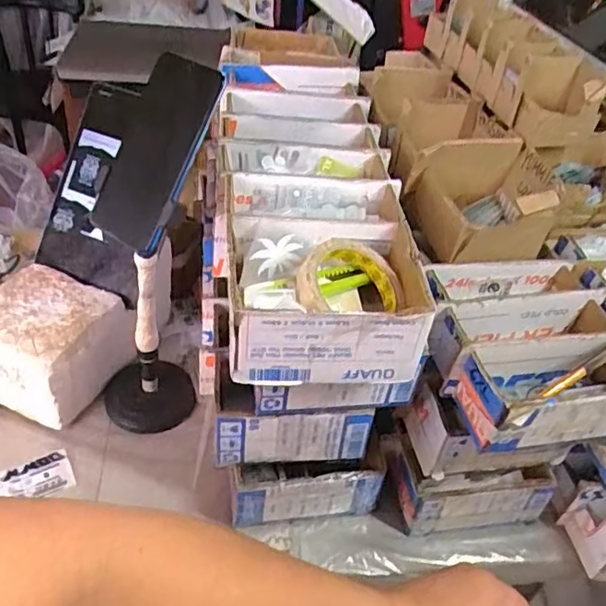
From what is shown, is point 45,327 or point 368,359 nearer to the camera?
point 368,359

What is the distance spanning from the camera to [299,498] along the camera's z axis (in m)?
0.607

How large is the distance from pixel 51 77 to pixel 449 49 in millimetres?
1609

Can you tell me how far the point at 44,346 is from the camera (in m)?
0.640

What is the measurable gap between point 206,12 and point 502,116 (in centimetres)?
219.7

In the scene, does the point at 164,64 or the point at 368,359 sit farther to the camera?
the point at 164,64

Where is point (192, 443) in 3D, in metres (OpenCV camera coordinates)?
(-0.129, 0.163, 0.690)

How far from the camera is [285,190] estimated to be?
0.580 m

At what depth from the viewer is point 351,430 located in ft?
1.893

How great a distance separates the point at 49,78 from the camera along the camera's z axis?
202.8 centimetres

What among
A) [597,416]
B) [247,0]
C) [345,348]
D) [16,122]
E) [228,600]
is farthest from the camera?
[16,122]

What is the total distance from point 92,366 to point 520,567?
527 mm

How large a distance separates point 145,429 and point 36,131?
6.999ft

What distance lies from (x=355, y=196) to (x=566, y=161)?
27.5 centimetres

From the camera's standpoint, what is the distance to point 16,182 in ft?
4.211

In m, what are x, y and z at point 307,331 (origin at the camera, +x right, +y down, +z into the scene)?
(0.003, 0.021, 0.441)

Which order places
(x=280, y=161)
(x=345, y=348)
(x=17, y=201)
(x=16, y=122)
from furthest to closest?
(x=16, y=122) > (x=17, y=201) > (x=280, y=161) > (x=345, y=348)

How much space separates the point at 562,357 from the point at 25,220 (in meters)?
1.161

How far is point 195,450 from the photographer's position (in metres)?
0.683

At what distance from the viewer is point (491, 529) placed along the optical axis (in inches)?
25.43

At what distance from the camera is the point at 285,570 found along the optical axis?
1.221 ft

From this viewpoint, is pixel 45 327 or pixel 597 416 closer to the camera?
pixel 597 416

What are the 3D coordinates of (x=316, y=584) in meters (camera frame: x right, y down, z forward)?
(0.009, 0.180, 0.381)
